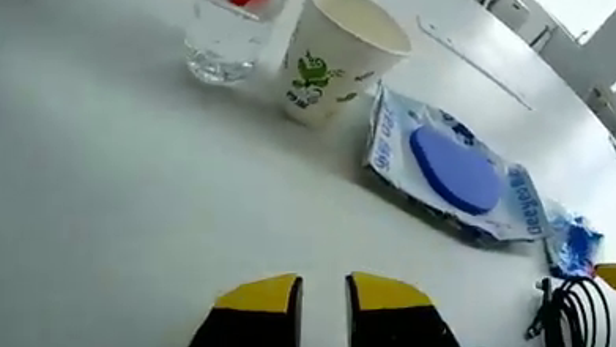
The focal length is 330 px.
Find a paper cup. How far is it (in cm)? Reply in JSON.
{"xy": [348, 41], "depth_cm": 17.6}
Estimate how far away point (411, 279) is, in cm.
19.2
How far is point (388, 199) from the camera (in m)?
0.23
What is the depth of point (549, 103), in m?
0.67
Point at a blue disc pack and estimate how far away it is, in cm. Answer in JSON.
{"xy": [457, 171], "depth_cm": 26.9}
